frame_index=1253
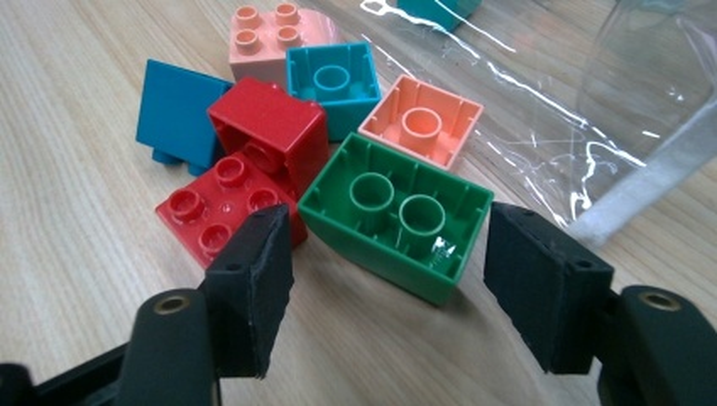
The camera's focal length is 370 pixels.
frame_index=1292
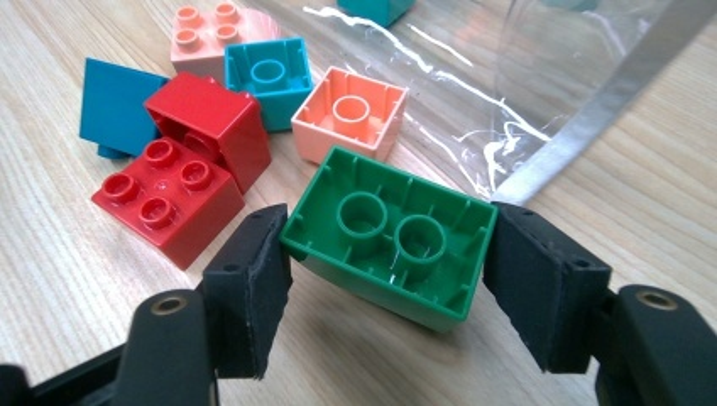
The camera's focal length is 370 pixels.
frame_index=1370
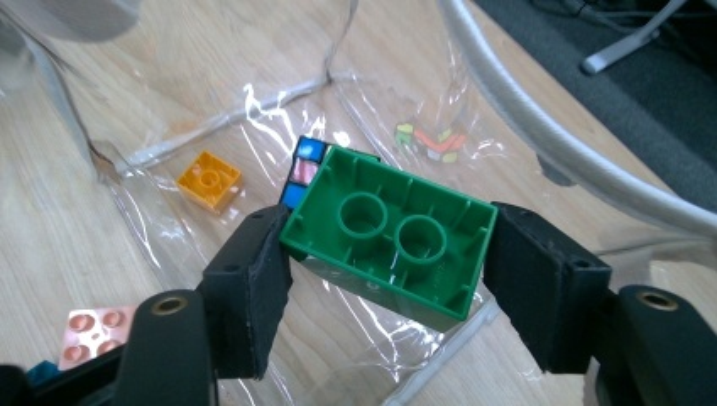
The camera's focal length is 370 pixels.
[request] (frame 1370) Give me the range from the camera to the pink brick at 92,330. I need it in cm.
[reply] 20.4 cm
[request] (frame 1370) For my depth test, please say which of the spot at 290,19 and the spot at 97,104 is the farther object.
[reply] the spot at 290,19
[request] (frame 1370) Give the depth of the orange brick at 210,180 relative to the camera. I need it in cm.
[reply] 25.6 cm
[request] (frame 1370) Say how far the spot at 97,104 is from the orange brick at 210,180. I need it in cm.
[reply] 12.0 cm
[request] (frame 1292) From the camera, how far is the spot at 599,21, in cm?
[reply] 20.0 cm
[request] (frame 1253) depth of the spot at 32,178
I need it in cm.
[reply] 13.6 cm
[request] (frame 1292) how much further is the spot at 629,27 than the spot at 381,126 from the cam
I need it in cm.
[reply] 5.8 cm
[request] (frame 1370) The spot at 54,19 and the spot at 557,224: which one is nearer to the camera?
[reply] the spot at 54,19
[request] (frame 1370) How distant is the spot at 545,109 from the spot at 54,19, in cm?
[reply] 39.2 cm
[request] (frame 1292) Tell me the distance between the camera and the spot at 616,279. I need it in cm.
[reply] 12.4 cm
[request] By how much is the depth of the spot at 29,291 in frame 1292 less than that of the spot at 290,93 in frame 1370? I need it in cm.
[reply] 20.0 cm
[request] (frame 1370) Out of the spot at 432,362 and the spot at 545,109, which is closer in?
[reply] the spot at 432,362
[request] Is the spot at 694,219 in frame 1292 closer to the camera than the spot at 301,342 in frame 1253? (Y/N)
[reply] N
